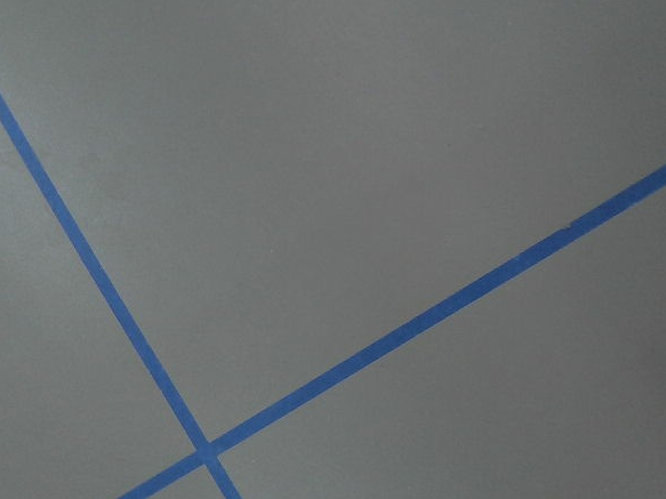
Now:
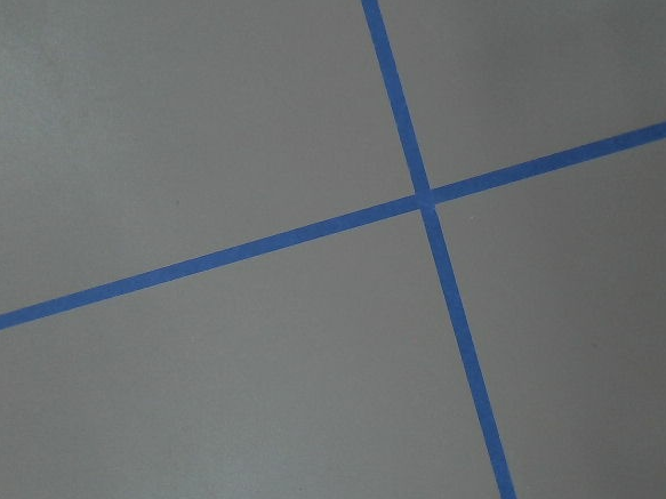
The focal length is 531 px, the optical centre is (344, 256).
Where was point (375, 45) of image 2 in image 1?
[124, 321]
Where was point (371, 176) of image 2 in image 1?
[156, 440]
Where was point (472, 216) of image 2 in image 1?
[256, 456]
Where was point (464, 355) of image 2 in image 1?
out of view
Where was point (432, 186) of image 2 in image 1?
[209, 439]
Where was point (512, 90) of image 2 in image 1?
[254, 331]
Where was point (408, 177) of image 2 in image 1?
[184, 436]
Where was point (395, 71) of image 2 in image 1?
[148, 340]
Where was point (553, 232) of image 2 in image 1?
[334, 454]
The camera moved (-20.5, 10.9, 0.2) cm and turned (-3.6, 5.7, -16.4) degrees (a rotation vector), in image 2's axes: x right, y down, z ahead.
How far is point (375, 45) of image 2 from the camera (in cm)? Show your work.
Match in image 1: (124, 321)
Lens distortion: small
Without the rotation = (124, 321) rotated by (3.6, -5.7, 16.4) degrees = (55, 215)
Parallax in x = 55 − 375 = -320 px
Pixels from centre = 55 − 344 = -289 px
Depth = (focal length × move right − pixels from centre × move ahead) ÷ parallax = (531 × (-20.5) − (-289) × 0.2) ÷ (-320) = (-10885.5 − (-57.8)) ÷ (-320) = -10827.7 ÷ (-320) = 33.8 cm
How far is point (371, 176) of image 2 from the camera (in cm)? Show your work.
Match in image 1: (156, 440)
Lens distortion: small
Without the rotation = (156, 440) rotated by (3.6, -5.7, 16.4) degrees = (57, 342)
Parallax in x = 57 − 371 = -314 px
Pixels from centre = 57 − 344 = -287 px
Depth = (focal length × move right − pixels from centre × move ahead) ÷ parallax = (531 × (-20.5) − (-287) × 0.2) ÷ (-314) = (-10885.5 − (-57.4)) ÷ (-314) = -10828.1 ÷ (-314) = 34.5 cm
